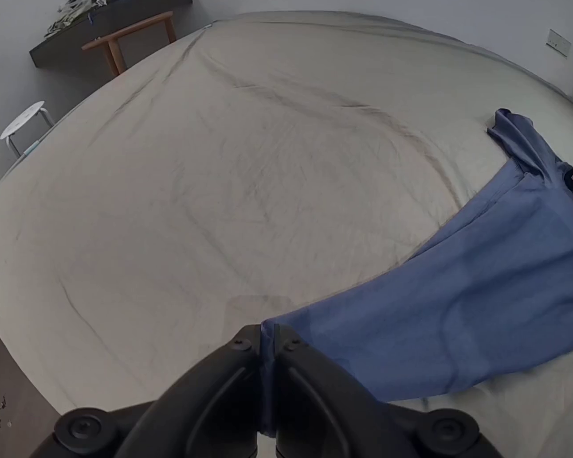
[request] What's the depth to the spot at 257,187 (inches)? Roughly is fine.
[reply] 10
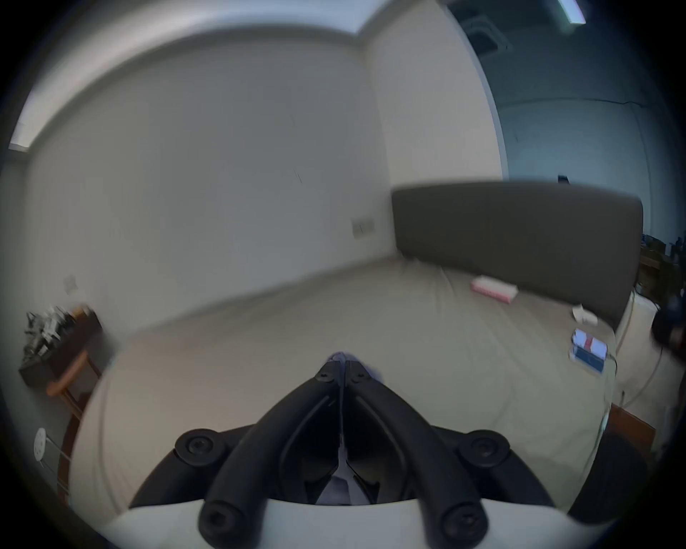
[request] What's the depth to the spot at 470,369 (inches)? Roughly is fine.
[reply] 17
